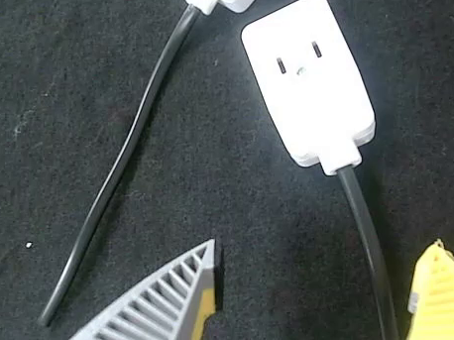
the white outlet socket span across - 0.030 m.
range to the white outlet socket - 0.142 m.
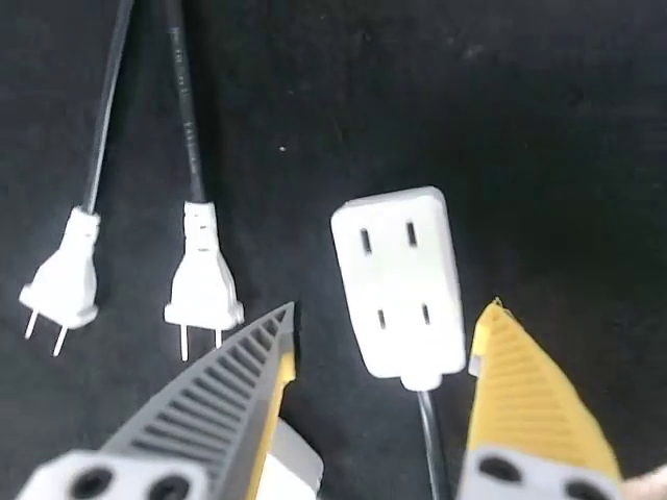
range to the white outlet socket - 0.133 m.
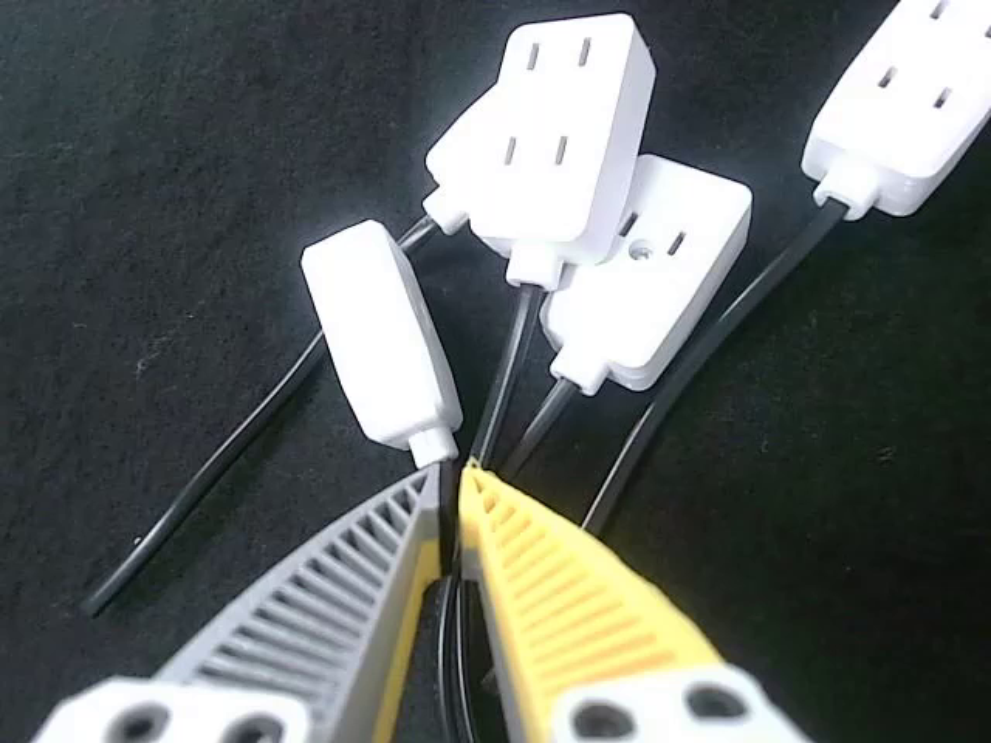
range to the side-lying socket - 0.158 m.
